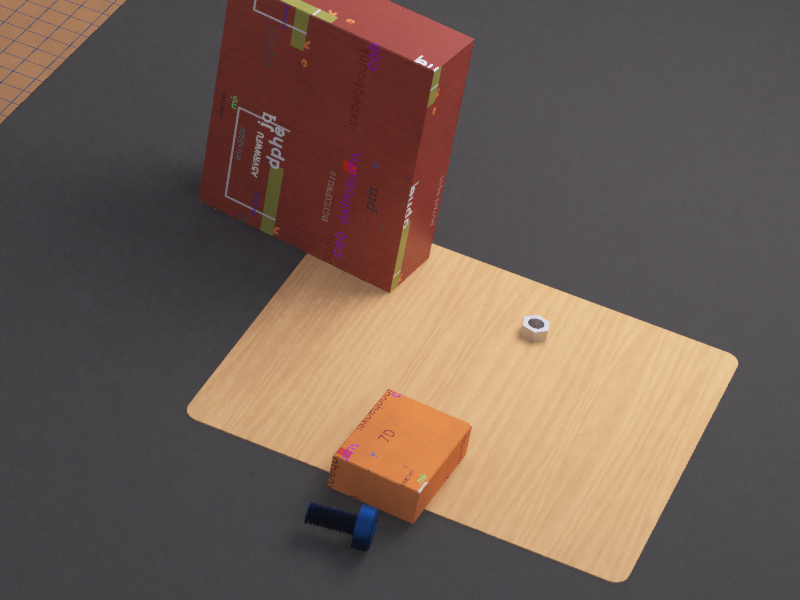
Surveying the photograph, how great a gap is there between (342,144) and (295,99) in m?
0.048

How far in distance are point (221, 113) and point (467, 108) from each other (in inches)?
11.41

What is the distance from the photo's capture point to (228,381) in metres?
2.001

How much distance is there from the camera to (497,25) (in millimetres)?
2446

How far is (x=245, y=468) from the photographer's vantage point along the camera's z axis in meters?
1.931

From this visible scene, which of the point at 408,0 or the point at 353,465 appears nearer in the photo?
the point at 353,465

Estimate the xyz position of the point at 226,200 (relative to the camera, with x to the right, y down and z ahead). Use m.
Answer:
(-0.132, -0.075, 2.153)

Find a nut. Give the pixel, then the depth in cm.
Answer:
[535, 328], 210.7 cm

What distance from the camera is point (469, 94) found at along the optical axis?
92.56 inches

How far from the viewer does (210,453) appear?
193.8 centimetres

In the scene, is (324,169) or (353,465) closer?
(353,465)

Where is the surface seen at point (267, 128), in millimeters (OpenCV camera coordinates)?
(-98, -127, 2098)

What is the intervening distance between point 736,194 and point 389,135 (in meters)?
0.380

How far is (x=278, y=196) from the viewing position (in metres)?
2.124

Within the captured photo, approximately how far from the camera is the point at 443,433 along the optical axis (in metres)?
1.948

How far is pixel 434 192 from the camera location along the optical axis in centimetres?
210.3

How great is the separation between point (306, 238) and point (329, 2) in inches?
7.45

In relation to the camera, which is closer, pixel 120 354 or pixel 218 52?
pixel 120 354
